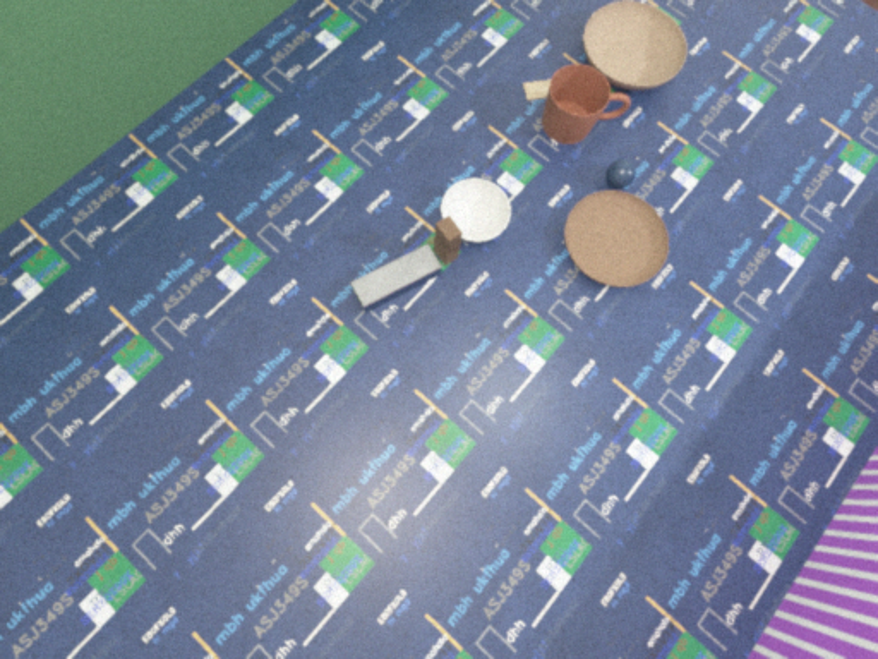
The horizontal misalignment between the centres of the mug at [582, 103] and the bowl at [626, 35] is 165 mm.
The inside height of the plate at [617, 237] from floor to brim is 15 mm.
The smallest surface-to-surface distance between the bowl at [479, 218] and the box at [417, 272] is 37 mm.
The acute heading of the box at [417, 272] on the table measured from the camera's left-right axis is 30 deg.
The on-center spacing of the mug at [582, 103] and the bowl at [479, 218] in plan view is 232 mm.
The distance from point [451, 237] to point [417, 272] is 74 mm.
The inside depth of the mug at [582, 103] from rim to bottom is 70 mm.
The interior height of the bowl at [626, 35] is 39 mm.
